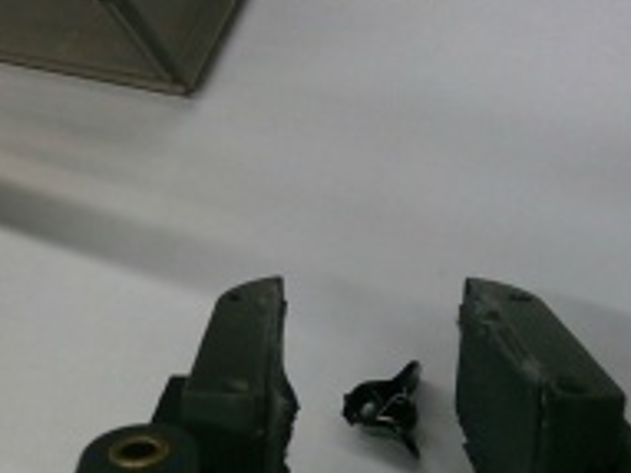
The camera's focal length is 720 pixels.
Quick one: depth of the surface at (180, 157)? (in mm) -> 166 mm
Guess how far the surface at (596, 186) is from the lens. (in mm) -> 133 mm
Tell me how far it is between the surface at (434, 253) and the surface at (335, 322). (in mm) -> 23 mm
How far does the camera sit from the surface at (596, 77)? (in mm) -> 143 mm
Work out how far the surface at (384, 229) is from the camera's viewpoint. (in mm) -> 142 mm
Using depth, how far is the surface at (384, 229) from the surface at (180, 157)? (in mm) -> 53 mm
